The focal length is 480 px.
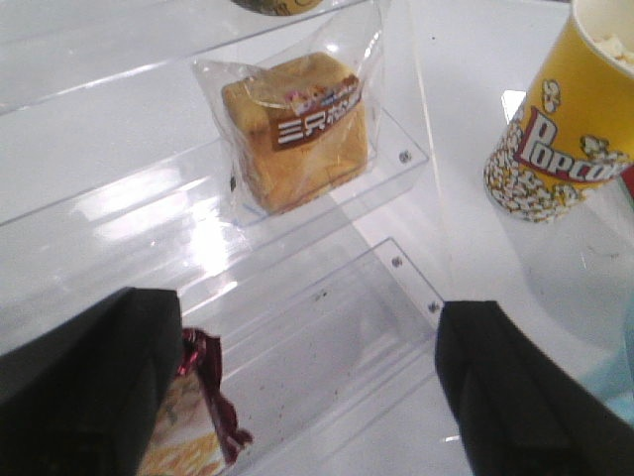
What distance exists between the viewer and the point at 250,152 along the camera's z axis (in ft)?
0.831

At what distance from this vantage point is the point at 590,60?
328 mm

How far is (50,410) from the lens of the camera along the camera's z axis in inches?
2.78

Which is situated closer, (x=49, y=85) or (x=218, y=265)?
(x=218, y=265)

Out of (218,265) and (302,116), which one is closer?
(302,116)

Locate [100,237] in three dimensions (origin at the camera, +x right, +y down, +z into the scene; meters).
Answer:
(-0.170, 0.017, 0.383)

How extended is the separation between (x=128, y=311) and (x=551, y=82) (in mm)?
361

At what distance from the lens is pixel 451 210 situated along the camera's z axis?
45.3 cm

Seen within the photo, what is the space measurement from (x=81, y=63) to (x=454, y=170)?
0.382 metres

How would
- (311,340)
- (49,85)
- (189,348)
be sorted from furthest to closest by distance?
(49,85)
(311,340)
(189,348)

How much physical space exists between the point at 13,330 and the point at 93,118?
203 millimetres

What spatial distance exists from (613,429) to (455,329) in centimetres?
3.2

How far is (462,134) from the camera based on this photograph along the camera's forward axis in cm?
51.1

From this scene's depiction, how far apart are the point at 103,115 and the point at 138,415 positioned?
1.395 feet

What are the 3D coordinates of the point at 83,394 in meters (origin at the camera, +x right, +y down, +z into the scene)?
(-0.036, 0.027, 0.075)

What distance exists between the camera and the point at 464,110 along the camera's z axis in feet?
1.746

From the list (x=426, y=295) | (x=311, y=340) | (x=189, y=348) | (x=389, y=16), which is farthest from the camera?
(x=389, y=16)

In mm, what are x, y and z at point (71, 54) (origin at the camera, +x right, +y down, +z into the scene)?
(-245, -161, 488)

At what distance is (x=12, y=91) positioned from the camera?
17.78 inches

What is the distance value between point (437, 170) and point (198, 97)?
9.69 inches

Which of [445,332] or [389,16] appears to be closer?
[445,332]

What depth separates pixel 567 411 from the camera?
7.5cm

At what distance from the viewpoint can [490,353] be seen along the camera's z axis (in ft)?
0.293
